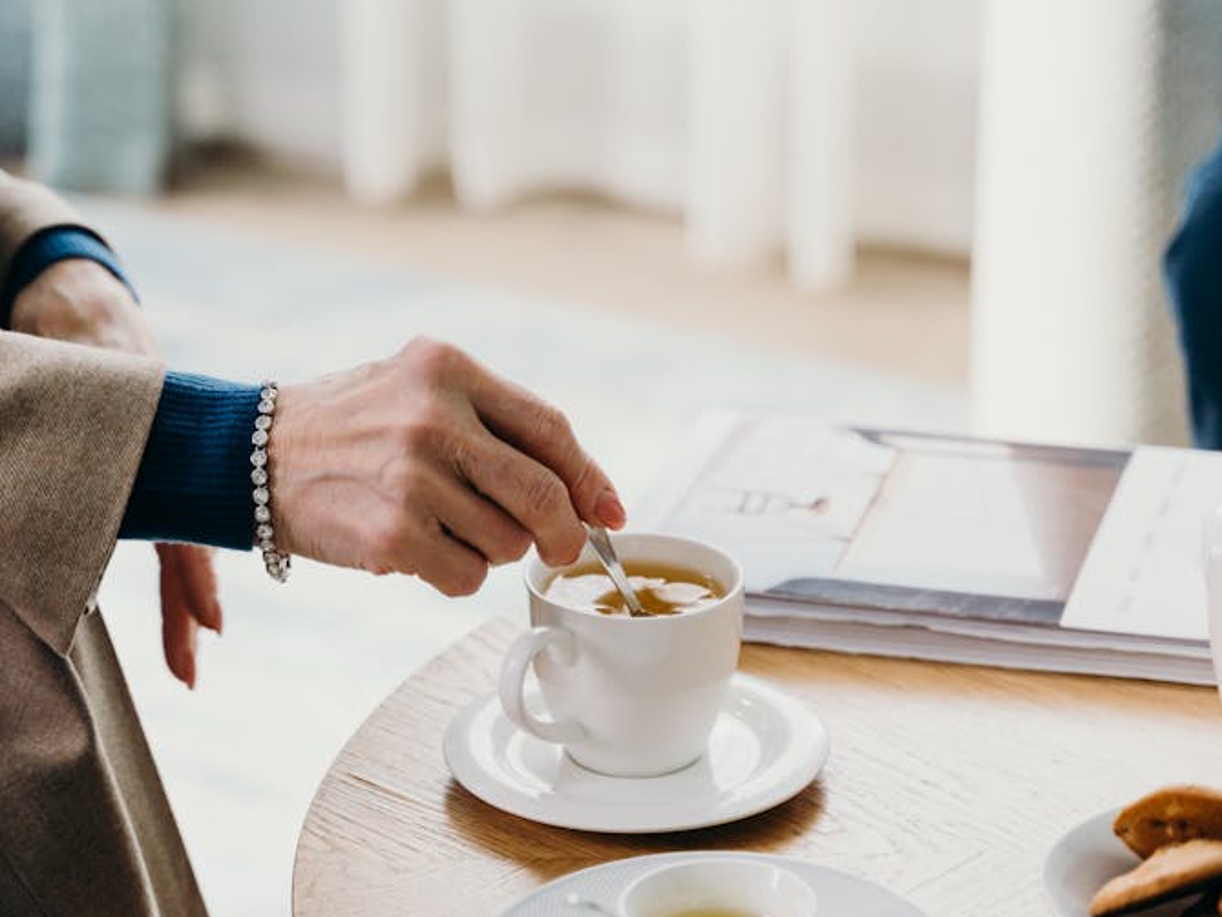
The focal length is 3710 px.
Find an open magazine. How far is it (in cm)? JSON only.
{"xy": [956, 539], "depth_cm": 176.4}
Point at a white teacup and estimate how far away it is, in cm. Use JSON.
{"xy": [627, 664], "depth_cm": 152.7}
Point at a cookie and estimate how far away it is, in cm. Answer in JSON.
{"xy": [1208, 821], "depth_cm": 134.1}
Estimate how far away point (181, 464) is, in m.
1.54
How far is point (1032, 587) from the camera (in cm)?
171.5
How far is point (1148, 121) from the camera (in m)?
2.49
